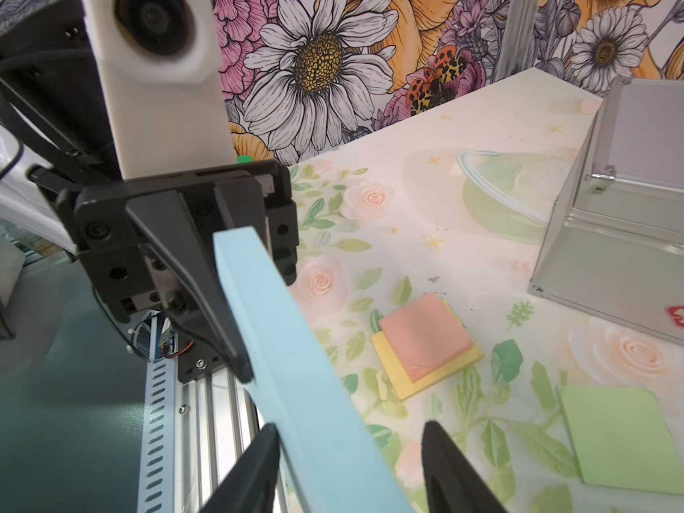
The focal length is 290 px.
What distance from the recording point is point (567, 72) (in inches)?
23.34

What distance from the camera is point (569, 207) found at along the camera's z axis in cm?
26.2

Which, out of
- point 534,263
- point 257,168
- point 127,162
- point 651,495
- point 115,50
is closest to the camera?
point 115,50

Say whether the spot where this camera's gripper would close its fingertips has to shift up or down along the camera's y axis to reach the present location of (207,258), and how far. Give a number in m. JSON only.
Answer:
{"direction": "up", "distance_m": 0.053}

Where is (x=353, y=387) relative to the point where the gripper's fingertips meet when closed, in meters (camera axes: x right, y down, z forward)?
(0.011, 0.087, 0.232)

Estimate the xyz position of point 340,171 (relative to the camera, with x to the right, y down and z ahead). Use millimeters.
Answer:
(-2, -153, 569)

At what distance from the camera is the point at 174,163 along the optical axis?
0.14m

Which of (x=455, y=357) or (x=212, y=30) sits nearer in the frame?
(x=212, y=30)

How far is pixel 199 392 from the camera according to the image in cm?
35.9

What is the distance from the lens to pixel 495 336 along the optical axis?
32.3 centimetres

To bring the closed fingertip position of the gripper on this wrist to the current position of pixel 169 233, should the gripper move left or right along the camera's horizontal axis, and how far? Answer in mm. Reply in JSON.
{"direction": "left", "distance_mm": 71}

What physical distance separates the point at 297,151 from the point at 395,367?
0.49m

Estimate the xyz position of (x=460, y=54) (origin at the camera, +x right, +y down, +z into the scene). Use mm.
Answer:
(263, -414, 641)

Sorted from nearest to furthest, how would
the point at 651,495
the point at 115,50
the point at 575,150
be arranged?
the point at 115,50, the point at 651,495, the point at 575,150

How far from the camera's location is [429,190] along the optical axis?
18.95 inches

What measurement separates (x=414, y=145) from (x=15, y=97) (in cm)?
53.1

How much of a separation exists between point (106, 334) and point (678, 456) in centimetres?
68.6

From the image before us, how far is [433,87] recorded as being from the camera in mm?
666

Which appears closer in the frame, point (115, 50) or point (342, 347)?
point (115, 50)

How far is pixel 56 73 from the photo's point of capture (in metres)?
0.15

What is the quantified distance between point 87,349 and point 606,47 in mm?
993

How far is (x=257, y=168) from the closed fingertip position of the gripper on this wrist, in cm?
13.3

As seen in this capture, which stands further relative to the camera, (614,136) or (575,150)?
(575,150)

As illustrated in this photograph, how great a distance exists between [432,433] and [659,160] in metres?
0.28

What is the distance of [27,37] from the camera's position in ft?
0.46

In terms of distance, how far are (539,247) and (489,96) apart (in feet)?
1.28

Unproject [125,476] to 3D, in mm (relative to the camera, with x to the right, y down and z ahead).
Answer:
(-242, 230, 320)
